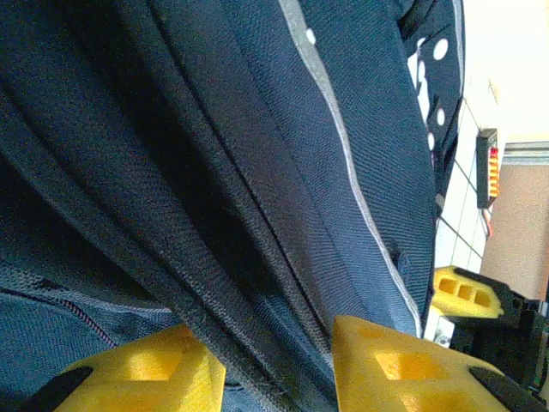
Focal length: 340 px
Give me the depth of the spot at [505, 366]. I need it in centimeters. 22.7 cm.
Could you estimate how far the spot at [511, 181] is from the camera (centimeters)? Approximately 78.7 cm.
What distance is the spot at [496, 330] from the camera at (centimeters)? Close to 24.5 cm.
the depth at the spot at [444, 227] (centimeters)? Depth: 54.1 cm.
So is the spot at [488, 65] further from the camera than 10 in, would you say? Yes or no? yes
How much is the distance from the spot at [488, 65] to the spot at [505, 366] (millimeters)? Roughly 560 mm in a straight line.
